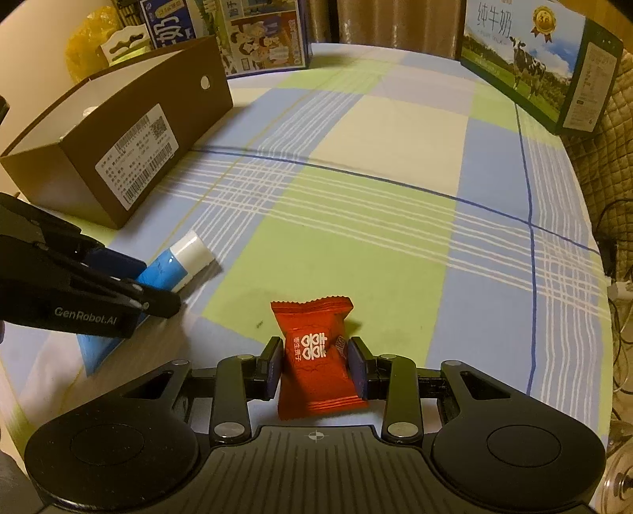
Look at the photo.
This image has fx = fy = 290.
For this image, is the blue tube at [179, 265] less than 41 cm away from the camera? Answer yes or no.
Yes.

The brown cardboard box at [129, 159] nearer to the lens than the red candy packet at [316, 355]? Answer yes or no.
No.

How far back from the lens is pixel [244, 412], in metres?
Roughly 0.065 m from the viewpoint.

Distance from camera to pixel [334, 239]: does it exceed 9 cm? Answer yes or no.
Yes.

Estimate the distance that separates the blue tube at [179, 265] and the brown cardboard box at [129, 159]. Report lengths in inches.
Around 5.8 in, point to point.

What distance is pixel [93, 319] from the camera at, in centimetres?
Pixel [93, 319] sits about 10.3 cm away.

